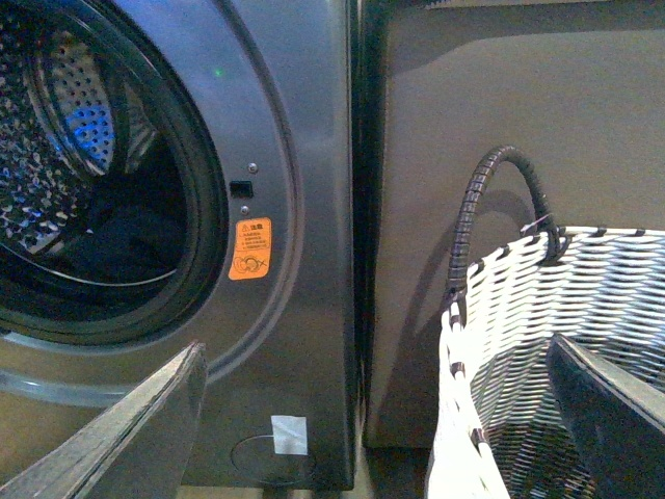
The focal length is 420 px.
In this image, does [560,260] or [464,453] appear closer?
[464,453]

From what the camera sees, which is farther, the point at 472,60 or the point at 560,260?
the point at 560,260

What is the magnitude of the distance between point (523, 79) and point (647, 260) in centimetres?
18.8

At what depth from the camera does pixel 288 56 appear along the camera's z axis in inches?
10.81

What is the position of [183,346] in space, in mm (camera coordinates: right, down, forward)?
(-153, 94, 422)

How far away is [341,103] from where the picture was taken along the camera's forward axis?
291 millimetres

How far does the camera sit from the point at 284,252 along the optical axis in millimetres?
354

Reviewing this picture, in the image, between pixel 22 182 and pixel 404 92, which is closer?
pixel 404 92

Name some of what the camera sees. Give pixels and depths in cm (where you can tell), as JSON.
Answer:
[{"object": "washing machine", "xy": [302, 187], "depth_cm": 32.3}, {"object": "clothes", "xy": [126, 244]}]

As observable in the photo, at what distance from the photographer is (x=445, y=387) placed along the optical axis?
0.21 m

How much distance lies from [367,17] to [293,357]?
30.3cm

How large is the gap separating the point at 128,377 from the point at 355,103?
0.38 m

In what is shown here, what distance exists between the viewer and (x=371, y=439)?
528mm

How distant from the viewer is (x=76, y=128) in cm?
78.4

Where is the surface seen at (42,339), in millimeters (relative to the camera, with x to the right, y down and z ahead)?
(-319, 93, 450)

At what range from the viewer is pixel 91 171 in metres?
0.82

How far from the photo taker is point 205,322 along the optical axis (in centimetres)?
40.3

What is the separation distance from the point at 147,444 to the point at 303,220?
10.65 inches
